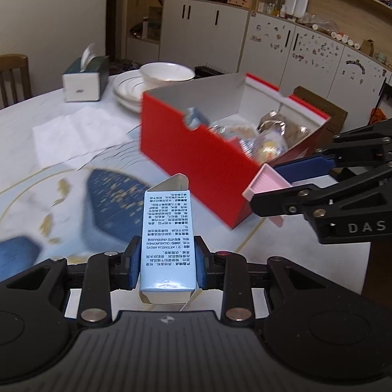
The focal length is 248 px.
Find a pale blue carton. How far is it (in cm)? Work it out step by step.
Pixel: (167, 236)
Edge pixels: (142, 239), (194, 239)
Size in pixels = 194 - 142 = 52 px
Actual size ~ 3.0 cm
Depth = focal length * actual size / size in pixels = 248 * 3.0 / 52 = 14.3 cm
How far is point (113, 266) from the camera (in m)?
0.108
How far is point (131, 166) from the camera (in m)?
0.387
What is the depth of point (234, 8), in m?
1.664
